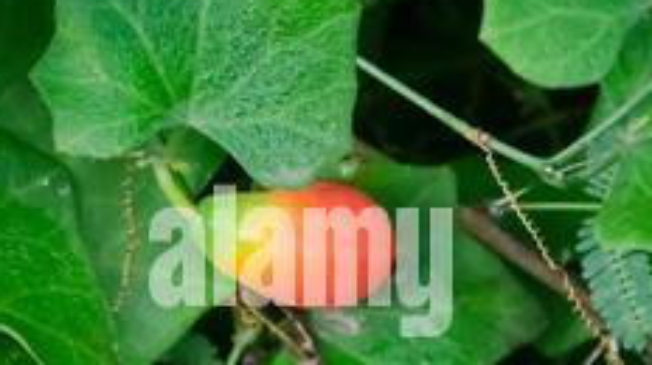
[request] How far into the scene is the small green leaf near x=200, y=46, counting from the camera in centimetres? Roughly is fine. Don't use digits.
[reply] Sixty-six centimetres
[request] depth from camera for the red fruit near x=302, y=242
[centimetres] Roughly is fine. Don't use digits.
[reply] Sixty-five centimetres
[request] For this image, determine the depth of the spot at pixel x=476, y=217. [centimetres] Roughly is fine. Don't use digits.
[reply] Seventy centimetres
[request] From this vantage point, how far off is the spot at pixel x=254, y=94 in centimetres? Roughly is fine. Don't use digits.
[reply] Sixty-five centimetres
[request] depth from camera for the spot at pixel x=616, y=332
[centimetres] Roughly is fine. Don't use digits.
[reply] Sixty-six centimetres
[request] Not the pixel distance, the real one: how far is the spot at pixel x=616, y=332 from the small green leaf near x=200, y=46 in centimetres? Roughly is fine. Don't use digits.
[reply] Twelve centimetres
